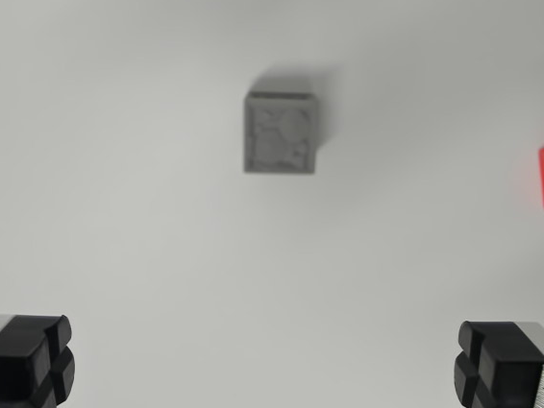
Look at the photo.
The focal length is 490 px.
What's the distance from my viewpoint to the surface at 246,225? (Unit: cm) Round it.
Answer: Approximately 43 cm.
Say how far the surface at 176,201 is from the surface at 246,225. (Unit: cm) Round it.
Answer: Approximately 6 cm.
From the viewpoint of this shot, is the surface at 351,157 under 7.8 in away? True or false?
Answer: False.
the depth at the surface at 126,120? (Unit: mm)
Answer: Approximately 405 mm.
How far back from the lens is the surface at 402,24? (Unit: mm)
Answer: Approximately 378 mm.
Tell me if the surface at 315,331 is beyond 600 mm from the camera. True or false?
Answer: False.
